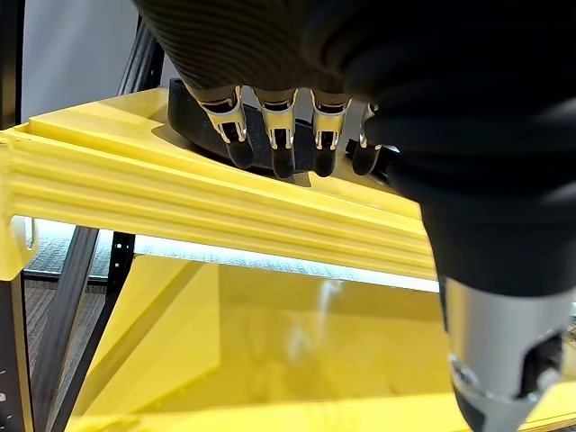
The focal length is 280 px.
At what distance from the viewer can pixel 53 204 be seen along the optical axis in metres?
0.160

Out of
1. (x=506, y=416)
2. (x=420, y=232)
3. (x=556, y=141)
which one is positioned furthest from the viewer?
(x=420, y=232)

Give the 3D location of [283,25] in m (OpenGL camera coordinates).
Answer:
(-0.003, 0.048, -0.066)

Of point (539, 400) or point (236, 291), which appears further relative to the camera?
point (236, 291)

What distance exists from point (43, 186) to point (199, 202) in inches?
3.19

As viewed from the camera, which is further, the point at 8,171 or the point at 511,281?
the point at 8,171

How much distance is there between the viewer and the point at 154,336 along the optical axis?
1.358ft

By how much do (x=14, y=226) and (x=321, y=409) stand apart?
42.2cm

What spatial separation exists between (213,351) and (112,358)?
131mm

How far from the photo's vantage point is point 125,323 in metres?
0.413

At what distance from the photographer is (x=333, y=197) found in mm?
229

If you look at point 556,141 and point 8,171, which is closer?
point 556,141

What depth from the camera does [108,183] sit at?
16.2cm

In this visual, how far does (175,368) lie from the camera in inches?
15.16

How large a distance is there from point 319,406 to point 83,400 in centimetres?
30.2

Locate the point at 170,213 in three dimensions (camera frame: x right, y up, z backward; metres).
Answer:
(-0.079, 0.012, -0.180)

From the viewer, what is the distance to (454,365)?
7.3 centimetres

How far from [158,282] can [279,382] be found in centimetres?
27.1

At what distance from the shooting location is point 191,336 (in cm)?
43.5

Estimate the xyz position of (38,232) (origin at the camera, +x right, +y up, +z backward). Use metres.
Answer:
(-0.160, 0.000, -0.176)

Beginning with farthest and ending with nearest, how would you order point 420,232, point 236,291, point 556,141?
point 236,291 → point 420,232 → point 556,141

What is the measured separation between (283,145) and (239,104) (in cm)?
4.1

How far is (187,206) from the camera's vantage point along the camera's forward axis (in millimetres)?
181
